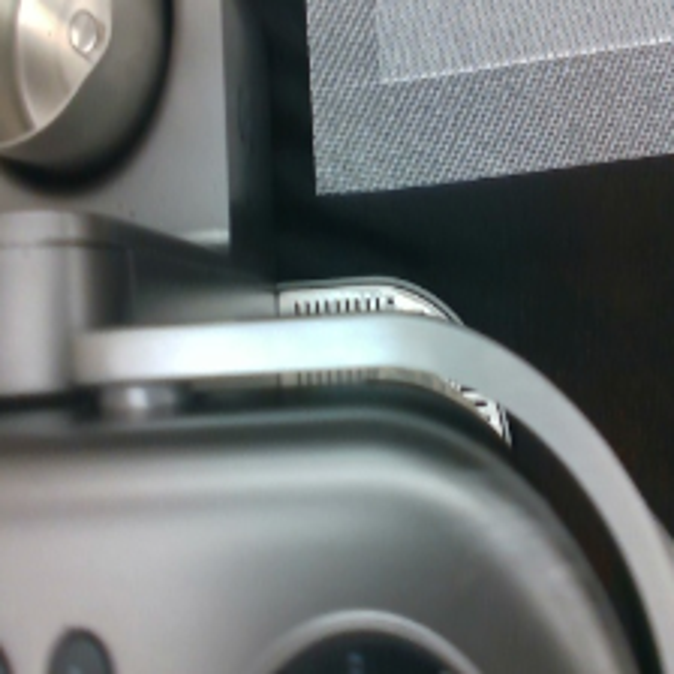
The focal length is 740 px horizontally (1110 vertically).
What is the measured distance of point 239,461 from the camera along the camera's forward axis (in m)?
0.134

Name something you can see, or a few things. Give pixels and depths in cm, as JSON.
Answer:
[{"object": "black counter", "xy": [494, 272], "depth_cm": 43.0}, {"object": "steel jug", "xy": [61, 61], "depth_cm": 35.5}, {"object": "mat", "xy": [494, 91], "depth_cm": 43.0}]

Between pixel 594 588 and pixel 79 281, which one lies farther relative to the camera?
pixel 79 281

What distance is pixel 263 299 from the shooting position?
377 mm

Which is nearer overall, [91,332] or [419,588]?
[419,588]

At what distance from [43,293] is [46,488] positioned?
4.5 centimetres

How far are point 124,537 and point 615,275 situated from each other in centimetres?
35.4

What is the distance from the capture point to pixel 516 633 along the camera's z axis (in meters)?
0.127

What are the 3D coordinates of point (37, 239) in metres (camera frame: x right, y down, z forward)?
(-0.071, -0.015, 0.172)

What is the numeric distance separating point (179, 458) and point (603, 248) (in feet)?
1.127

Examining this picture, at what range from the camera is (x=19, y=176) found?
0.305m

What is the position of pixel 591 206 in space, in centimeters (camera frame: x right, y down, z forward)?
(14.0, -5.0, 42.6)

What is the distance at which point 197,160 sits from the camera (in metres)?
0.304

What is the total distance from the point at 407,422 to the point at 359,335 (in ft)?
0.056

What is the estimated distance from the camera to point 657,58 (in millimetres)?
423

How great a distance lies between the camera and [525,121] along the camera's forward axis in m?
0.429

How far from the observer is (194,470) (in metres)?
0.134

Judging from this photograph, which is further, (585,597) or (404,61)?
(404,61)
